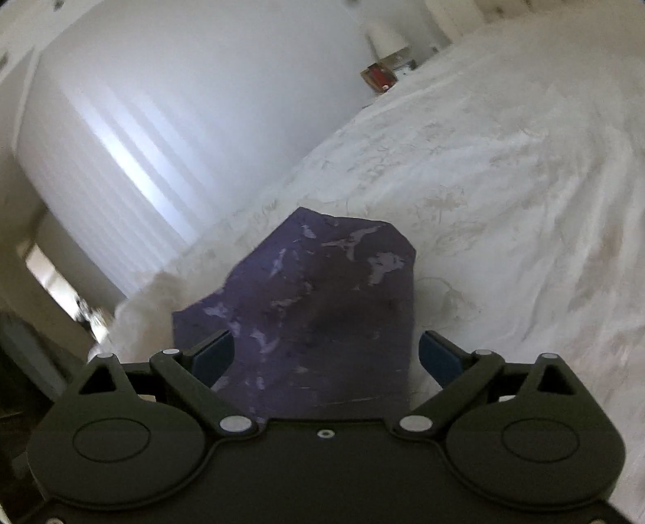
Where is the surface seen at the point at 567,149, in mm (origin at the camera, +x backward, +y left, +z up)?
(-255, -288, 135)

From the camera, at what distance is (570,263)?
17.8cm

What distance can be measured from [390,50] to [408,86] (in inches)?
30.42

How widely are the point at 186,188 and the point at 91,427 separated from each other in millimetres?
1533

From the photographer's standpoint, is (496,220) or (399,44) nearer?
(496,220)

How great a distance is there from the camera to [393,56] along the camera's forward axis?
4.735ft

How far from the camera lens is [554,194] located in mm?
231

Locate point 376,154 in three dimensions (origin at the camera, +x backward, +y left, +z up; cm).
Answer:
(-58.6, -10.8, 21.9)

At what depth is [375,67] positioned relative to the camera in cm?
145.5

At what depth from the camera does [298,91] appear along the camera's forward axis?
1487 mm

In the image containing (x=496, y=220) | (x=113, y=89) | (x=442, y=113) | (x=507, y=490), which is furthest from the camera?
(x=113, y=89)

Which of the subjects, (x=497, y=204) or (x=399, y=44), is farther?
(x=399, y=44)

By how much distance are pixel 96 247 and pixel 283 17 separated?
5.927 feet

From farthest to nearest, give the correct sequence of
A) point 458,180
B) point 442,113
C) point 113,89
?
point 113,89 > point 442,113 > point 458,180

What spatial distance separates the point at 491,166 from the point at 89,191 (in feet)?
6.125

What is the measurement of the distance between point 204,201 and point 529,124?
142.5cm

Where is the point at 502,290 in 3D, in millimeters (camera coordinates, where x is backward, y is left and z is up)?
(-204, -138, -22)

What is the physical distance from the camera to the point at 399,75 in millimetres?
1407

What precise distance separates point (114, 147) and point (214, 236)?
3.161 feet

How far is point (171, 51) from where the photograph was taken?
3.635 feet

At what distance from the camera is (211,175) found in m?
1.417

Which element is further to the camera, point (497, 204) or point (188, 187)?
point (188, 187)

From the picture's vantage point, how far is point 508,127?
36.5cm
